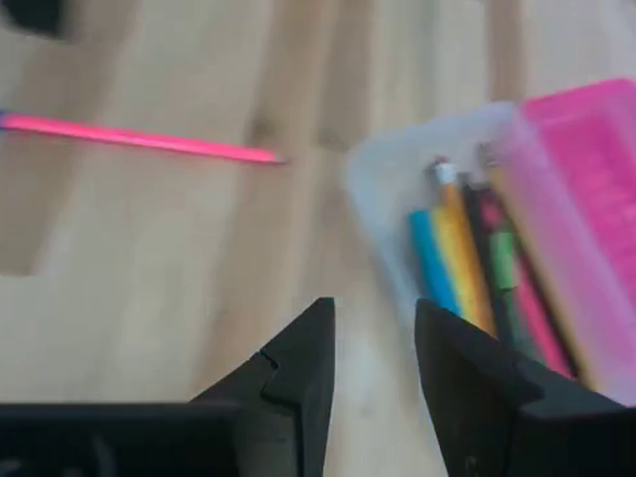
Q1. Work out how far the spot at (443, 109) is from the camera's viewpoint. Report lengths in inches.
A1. 12.7 in.

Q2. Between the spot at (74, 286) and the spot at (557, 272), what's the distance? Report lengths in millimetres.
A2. 292 mm.

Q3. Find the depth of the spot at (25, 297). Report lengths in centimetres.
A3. 22.0 cm.

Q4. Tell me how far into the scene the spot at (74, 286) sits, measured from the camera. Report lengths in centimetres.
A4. 22.6 cm.

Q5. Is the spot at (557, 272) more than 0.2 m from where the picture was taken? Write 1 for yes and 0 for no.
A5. 1

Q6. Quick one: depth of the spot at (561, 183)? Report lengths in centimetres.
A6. 27.2 cm.

